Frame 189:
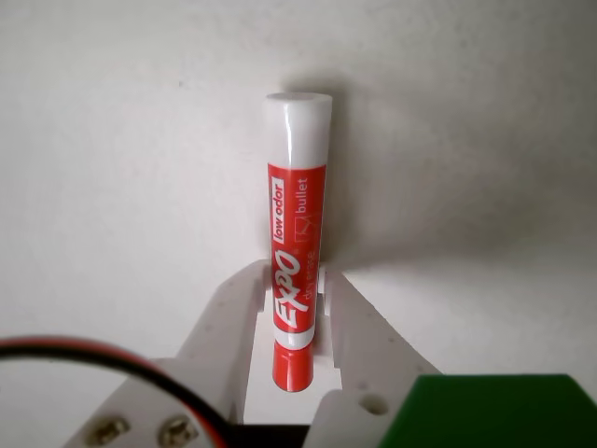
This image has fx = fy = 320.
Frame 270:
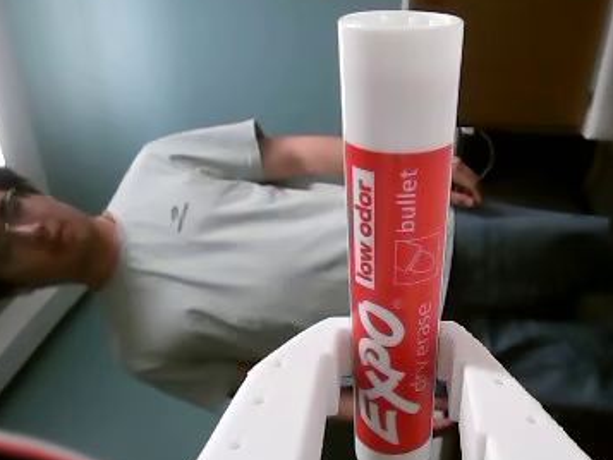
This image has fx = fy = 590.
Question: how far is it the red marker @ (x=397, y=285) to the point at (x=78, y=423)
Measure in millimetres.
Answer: 3284 mm.

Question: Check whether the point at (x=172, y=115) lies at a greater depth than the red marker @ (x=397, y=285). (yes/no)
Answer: Yes.

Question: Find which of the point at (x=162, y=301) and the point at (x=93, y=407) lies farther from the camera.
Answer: The point at (x=93, y=407).

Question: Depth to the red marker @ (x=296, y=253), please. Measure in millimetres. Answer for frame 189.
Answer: 123 mm.

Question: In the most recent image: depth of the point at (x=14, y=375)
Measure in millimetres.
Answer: 3353 mm.

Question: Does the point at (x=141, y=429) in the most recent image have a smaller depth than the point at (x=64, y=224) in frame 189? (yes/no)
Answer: No.

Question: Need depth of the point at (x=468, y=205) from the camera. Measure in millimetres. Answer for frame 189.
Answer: 118 mm.

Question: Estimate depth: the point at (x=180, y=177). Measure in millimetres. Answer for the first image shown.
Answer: 133 mm.

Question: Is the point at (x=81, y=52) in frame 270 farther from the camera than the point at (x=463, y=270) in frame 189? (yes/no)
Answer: Yes.

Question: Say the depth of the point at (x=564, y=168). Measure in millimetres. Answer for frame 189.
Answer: 107 mm.

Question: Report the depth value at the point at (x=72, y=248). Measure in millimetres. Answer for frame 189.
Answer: 158 mm.

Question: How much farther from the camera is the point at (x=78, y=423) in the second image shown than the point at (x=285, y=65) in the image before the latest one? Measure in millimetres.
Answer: 2965 mm.

